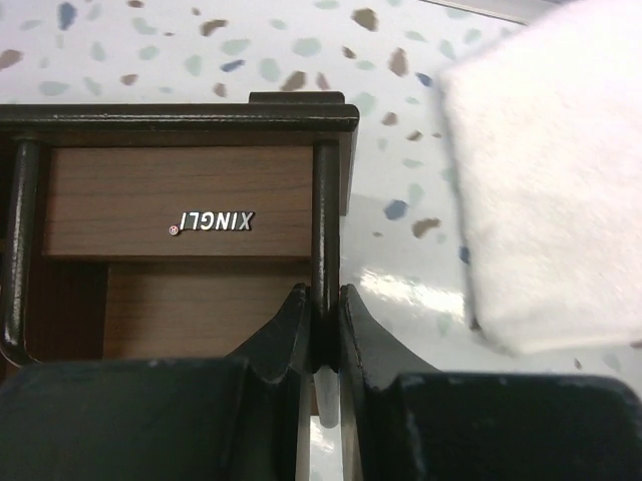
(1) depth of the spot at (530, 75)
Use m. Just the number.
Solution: 0.240
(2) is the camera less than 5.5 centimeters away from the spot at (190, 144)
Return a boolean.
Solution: false
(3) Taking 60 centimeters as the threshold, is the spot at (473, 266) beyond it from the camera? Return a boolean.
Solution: false
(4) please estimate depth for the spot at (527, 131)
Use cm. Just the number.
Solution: 23.8
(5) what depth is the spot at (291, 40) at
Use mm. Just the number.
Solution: 279
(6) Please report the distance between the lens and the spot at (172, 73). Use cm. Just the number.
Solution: 27.9
